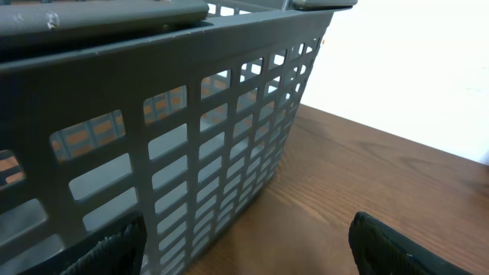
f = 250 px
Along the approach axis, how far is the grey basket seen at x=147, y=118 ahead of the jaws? 36 mm
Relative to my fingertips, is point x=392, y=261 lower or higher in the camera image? lower
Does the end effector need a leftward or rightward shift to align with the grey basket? left
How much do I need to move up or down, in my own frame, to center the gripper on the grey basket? up 30 mm
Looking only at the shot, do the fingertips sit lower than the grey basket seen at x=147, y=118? yes
